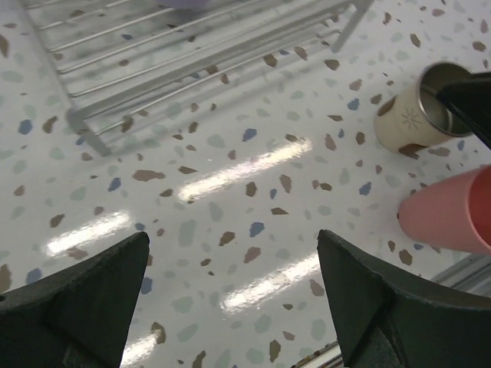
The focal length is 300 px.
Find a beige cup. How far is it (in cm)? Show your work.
Pixel: (413, 122)
Edges: (415, 82), (437, 144)
Size in pixels = sqrt((437 - 415)^2 + (144 - 82)^2) = 66 px
Physical size ≈ 6.6 cm
Distance = focal length * physical size / size in pixels = 300 * 6.6 / 66 = 30.0 cm
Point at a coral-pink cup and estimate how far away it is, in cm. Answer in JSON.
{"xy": [447, 215], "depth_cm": 25.9}
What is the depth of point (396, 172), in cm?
35.1
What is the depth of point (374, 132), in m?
0.355
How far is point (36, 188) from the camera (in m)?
0.284
